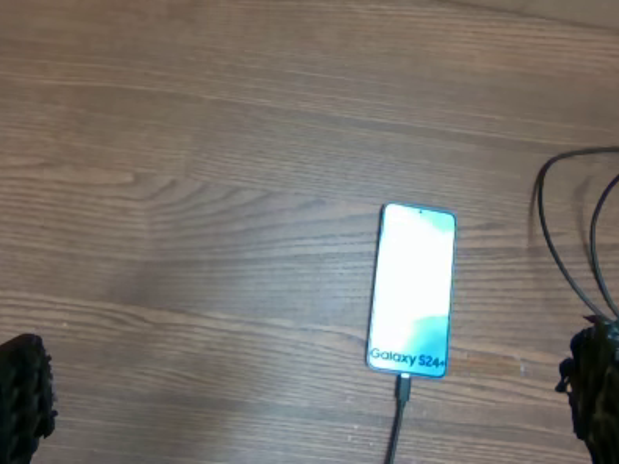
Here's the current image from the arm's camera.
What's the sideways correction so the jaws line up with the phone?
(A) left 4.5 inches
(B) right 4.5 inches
B
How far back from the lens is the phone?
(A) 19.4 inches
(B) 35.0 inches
A
